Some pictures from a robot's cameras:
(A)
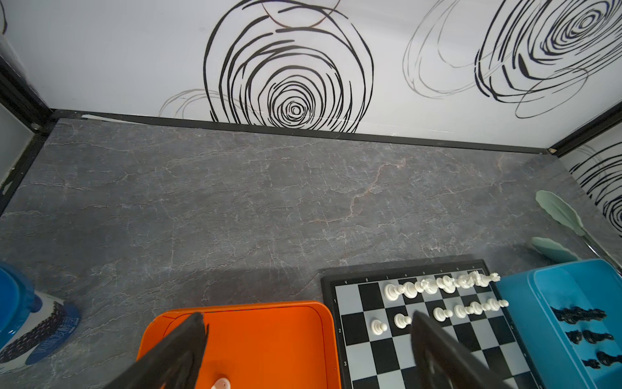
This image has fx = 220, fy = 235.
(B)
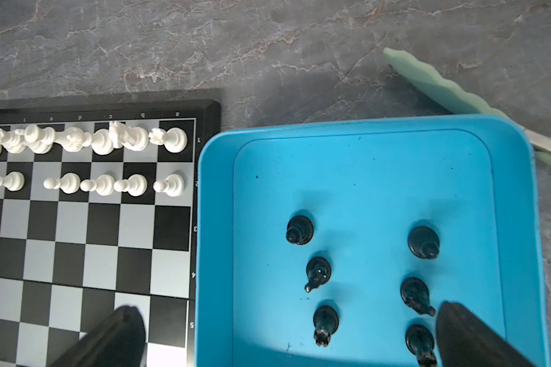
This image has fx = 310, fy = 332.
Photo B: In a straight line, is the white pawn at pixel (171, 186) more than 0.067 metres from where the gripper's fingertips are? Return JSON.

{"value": true}

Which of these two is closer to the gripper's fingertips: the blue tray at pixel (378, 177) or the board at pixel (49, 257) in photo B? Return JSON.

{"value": "blue tray"}

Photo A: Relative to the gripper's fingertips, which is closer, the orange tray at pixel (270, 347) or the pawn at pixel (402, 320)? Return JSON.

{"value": "orange tray"}

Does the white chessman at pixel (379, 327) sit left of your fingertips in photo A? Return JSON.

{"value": false}

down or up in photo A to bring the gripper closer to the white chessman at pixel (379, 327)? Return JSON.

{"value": "down"}

